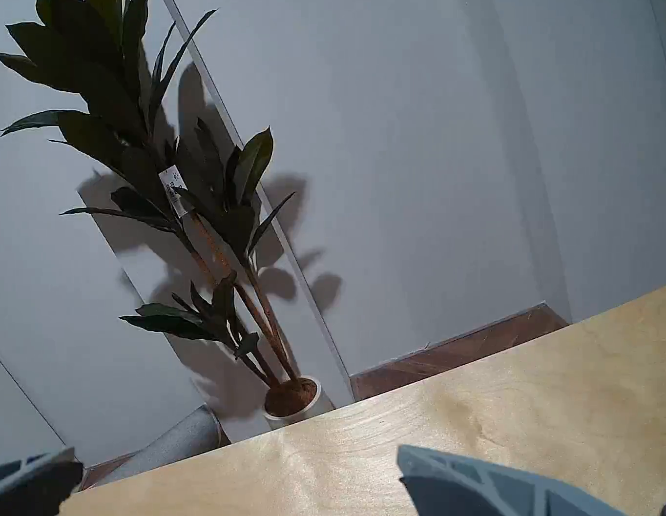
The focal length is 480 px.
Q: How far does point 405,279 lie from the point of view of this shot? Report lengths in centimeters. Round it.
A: About 178 cm
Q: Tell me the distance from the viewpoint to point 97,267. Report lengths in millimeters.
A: About 1603 mm
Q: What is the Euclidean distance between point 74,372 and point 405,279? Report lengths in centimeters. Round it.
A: About 136 cm
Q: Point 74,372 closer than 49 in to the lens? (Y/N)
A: N
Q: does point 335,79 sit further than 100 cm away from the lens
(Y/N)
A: Y
